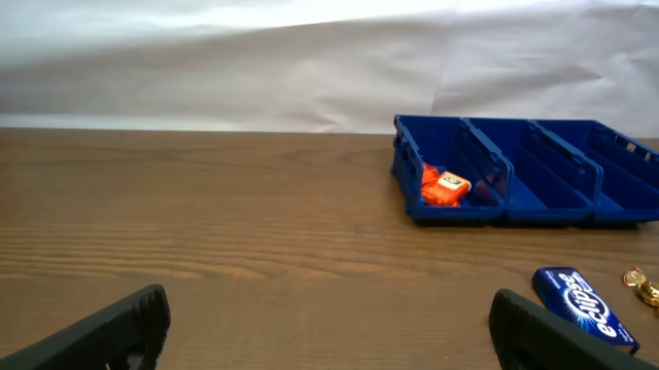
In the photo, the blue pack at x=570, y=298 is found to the right of the gripper.
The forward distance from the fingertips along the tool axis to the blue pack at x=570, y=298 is 149 mm.
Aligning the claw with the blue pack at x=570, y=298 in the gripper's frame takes 200 mm to the right and 135 mm down.
